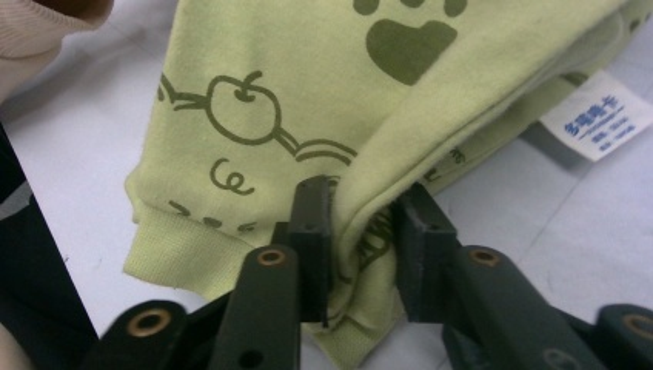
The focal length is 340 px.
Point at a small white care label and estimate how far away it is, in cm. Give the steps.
Pixel: (604, 114)
Opposite edges: (567, 144), (630, 92)
Span in pixels = √((630 - 567)² + (144 - 92)²) = 82 px
Real span ≈ 2.6 cm
Distance = focal length × real span / span in pixels = 340 × 2.6 / 82 = 10.8 cm
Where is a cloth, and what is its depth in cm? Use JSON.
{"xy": [359, 91], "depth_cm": 10.5}
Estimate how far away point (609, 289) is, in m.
0.091
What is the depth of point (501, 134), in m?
0.111
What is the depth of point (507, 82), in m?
0.074
